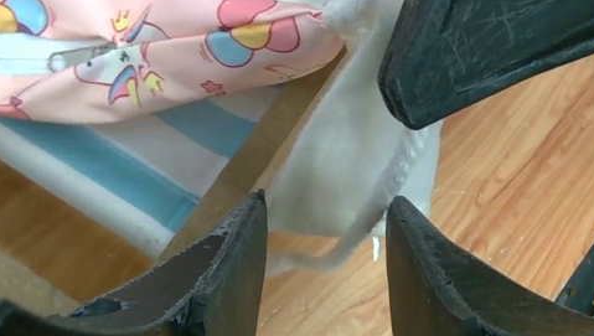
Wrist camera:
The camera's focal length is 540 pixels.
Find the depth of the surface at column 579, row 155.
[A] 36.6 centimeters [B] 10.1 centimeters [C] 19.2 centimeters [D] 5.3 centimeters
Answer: [A]
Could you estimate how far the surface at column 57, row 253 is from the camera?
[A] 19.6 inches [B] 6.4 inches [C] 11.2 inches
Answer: [C]
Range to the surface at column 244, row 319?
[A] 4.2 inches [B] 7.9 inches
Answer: [A]
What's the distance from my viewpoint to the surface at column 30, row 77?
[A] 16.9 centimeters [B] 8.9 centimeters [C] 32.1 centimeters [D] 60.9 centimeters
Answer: [A]
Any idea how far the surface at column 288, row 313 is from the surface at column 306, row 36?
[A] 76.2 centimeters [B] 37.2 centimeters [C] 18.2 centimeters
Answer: [C]
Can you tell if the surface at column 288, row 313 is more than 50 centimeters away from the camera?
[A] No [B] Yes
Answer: [A]
